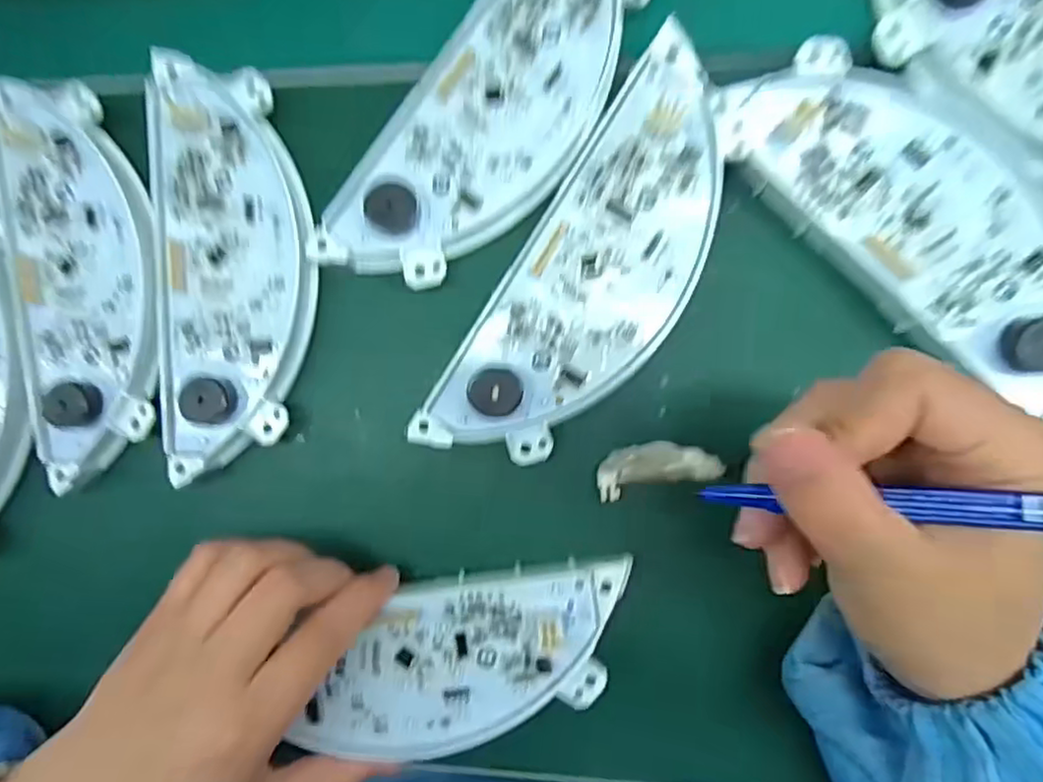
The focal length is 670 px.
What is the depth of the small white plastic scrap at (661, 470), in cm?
26.4
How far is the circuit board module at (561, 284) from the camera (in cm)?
25.4
